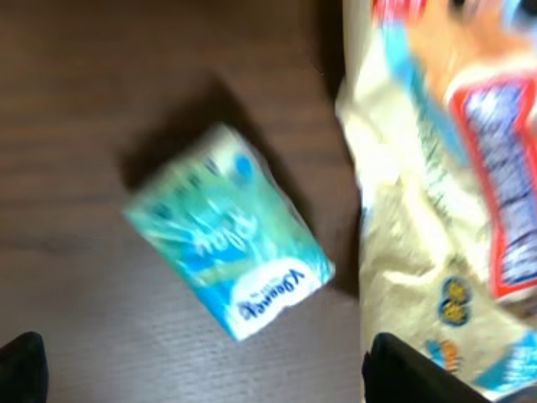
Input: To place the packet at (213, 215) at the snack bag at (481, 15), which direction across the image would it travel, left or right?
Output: right
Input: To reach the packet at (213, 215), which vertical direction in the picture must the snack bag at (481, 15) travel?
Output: down
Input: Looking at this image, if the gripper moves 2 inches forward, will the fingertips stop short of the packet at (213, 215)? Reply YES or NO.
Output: YES
